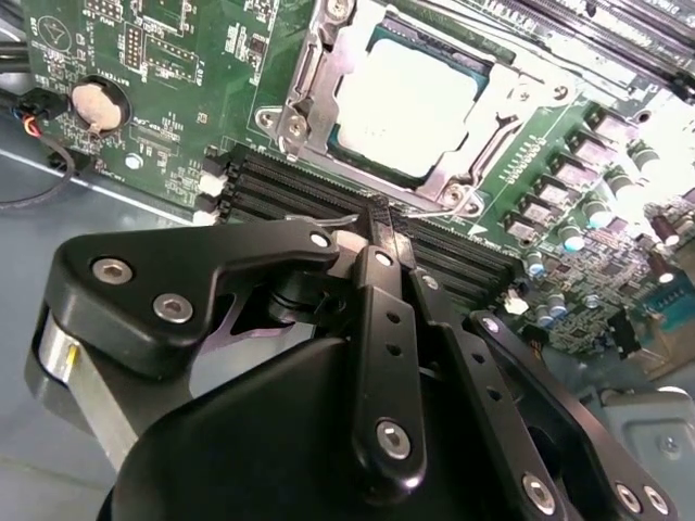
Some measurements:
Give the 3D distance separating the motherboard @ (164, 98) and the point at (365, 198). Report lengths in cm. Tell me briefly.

9.3 centimeters

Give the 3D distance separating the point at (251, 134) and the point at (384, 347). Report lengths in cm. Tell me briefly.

12.8 centimeters

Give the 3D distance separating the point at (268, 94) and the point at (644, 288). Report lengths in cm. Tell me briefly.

19.3 centimeters

